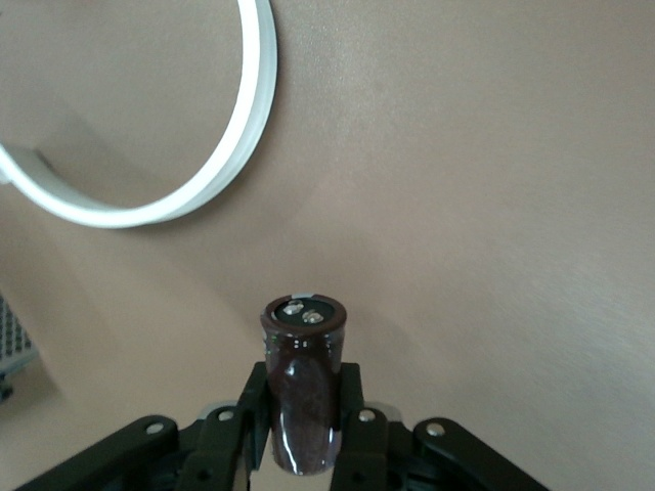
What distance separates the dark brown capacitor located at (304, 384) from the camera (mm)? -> around 135 millimeters
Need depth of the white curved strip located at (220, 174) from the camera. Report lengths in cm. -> around 18.5 centimeters
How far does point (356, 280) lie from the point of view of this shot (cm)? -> around 20.0 centimeters
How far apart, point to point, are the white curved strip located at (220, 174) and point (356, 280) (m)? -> around 0.083 meters
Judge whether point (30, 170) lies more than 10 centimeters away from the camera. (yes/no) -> yes
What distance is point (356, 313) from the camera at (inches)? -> around 8.0 inches
